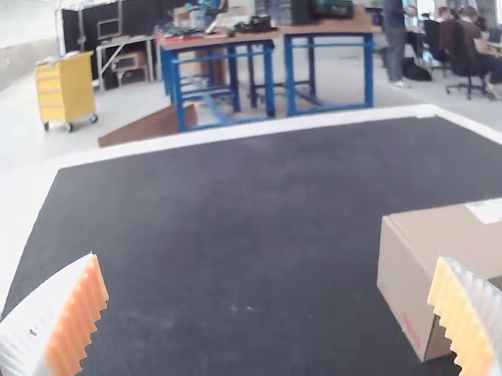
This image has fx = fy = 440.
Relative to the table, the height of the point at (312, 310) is 0 centimetres.
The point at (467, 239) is 9 centimetres above the table.
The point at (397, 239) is 8 centimetres above the table.
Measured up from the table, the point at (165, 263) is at 0 centimetres.
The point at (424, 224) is 9 centimetres above the table.
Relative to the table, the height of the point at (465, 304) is 21 centimetres.
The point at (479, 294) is 21 centimetres above the table.
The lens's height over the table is 28 centimetres.
